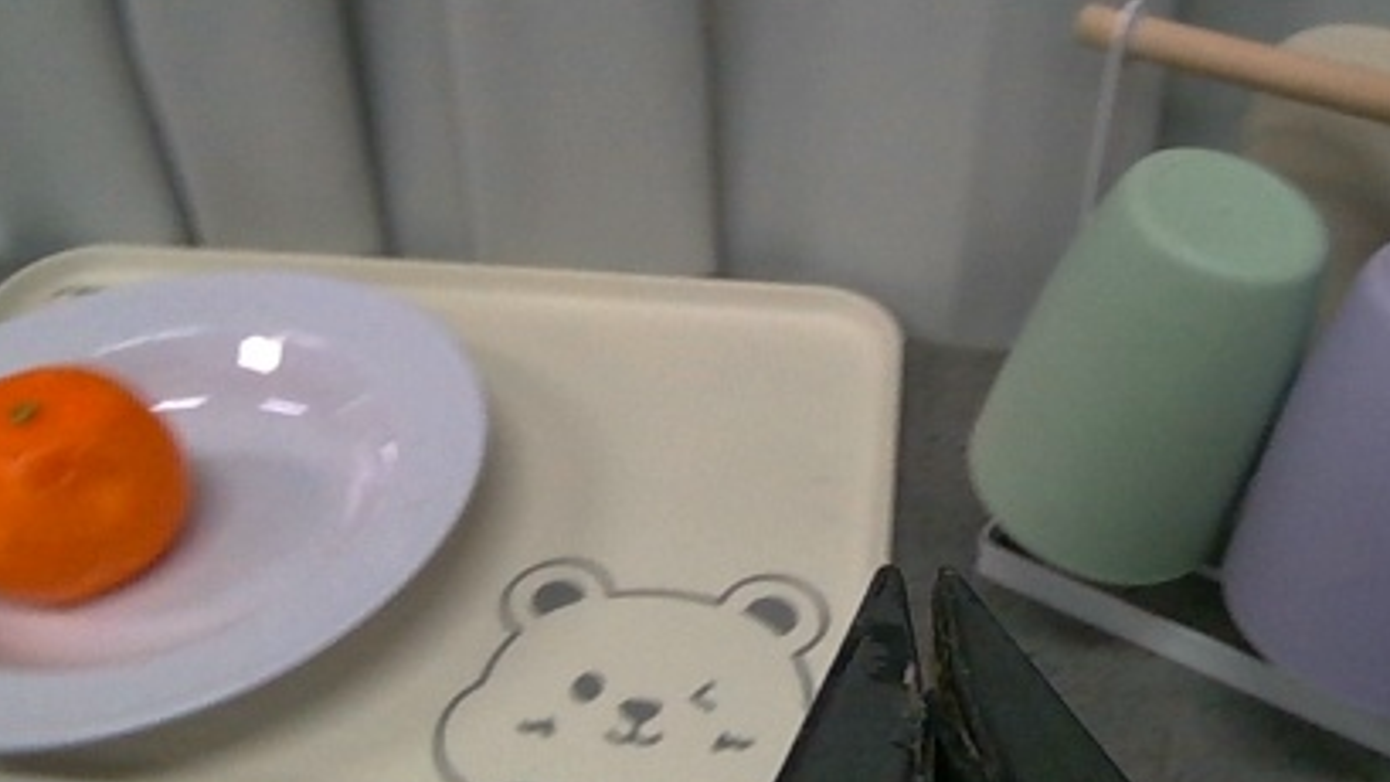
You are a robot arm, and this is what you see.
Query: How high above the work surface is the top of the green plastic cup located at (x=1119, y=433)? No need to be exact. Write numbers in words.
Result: Sixteen centimetres
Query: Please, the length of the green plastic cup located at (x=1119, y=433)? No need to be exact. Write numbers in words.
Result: Twelve centimetres
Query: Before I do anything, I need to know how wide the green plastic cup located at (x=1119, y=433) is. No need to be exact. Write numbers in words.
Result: Six centimetres
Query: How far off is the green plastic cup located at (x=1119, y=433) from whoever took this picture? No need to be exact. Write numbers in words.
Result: Thirty-four centimetres
